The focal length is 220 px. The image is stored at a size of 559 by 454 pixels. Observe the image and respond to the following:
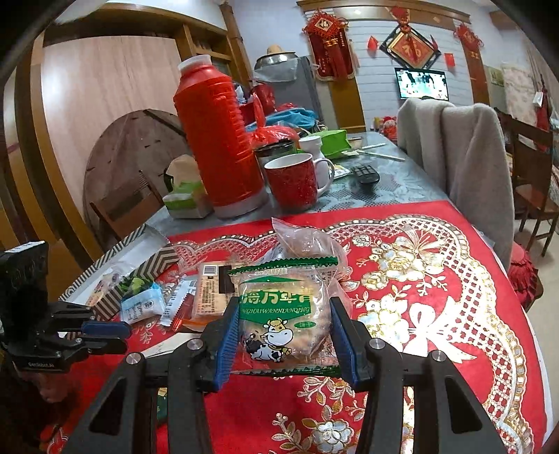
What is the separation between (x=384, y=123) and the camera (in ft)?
7.094

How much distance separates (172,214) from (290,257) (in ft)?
1.515

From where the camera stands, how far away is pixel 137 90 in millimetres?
949

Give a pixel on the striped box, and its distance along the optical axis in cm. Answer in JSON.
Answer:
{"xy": [140, 269], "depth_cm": 28.8}

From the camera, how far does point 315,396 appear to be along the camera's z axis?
0.131 m

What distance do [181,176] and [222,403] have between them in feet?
1.660

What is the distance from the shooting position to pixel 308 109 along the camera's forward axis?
68.22 inches

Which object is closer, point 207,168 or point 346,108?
point 207,168

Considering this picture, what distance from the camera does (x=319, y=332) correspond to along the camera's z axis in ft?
0.320

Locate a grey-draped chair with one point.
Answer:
(465, 157)

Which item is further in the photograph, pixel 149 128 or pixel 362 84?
pixel 362 84

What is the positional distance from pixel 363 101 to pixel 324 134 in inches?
94.36

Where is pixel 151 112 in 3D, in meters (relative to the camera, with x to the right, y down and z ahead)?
(-0.911, -0.952, 1.090)

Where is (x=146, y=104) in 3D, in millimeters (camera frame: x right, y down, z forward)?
(-958, -1012, 1052)

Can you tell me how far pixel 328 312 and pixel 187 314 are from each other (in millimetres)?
175

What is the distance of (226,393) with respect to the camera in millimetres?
146

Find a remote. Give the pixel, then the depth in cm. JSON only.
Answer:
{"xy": [365, 173], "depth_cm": 38.0}

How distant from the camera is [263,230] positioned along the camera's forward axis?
0.348 m

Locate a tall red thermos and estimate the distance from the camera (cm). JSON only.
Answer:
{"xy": [217, 140], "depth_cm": 35.0}

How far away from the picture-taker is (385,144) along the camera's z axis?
646 mm

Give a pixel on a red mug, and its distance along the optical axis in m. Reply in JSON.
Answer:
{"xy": [295, 182], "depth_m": 0.340}

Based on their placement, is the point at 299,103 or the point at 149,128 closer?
the point at 149,128
